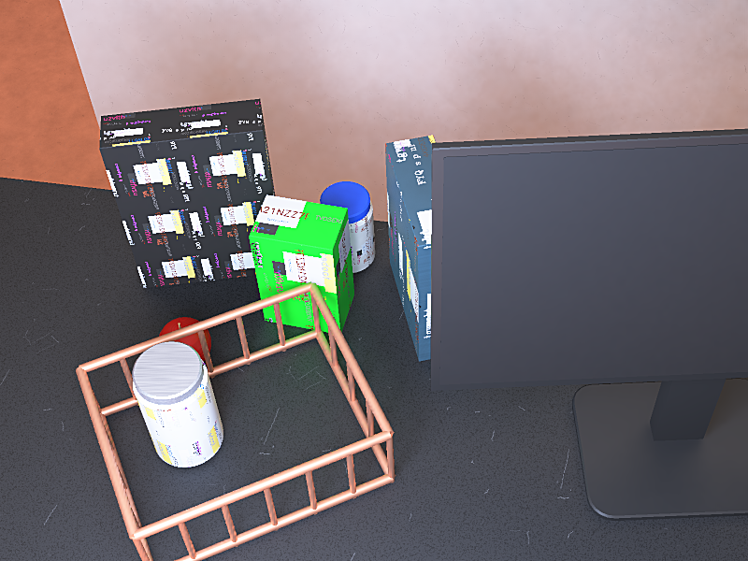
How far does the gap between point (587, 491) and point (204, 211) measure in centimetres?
54.4

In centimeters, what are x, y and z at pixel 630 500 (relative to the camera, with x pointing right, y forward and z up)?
(27.5, 118.9, -23.6)

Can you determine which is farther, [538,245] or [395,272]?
[395,272]

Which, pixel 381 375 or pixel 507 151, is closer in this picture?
pixel 507 151

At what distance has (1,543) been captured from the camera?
119.5cm

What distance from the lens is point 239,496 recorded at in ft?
3.632

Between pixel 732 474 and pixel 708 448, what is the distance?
0.039 meters

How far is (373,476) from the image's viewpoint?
1.230 metres

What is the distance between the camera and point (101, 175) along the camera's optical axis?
2425 millimetres

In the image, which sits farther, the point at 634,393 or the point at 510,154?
the point at 634,393

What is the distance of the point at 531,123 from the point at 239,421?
0.745 m

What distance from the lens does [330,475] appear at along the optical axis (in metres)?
1.232

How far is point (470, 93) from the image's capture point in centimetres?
172.7

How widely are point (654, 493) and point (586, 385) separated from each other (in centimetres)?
15.0

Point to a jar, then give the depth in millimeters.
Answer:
(178, 404), 1147 millimeters

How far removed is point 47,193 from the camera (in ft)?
4.988

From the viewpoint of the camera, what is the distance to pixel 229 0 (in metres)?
1.673

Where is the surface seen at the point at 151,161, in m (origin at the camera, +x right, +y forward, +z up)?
(-0.248, 1.240, 0.133)
